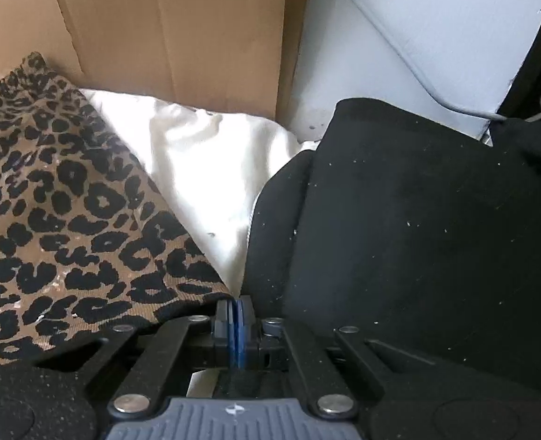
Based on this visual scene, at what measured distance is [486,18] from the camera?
0.692 ft

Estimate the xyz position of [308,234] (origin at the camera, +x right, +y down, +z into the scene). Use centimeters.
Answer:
(2.4, 0.9, 22.0)

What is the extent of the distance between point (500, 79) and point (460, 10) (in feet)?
0.26

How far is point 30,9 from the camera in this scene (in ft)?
0.93

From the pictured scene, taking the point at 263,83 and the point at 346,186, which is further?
the point at 263,83

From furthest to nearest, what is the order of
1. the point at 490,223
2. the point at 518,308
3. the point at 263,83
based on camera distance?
the point at 263,83, the point at 490,223, the point at 518,308

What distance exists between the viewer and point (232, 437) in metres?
0.05

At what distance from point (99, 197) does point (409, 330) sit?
22.3 centimetres

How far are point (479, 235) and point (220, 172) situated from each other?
0.669ft

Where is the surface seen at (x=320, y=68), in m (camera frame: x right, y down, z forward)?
(0.047, -0.136, 0.291)

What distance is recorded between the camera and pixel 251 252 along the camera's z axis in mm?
223

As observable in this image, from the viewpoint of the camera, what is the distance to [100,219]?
0.22 m

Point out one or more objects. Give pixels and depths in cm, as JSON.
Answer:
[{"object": "black clothing", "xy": [427, 230], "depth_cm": 22.2}, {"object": "cardboard", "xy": [146, 20], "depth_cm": 25.5}]

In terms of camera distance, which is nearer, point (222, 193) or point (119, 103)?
point (222, 193)

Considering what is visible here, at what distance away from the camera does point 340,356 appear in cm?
8.4

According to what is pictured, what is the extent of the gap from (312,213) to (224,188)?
7.0 centimetres

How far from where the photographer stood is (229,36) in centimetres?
25.7

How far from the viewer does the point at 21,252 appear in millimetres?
194
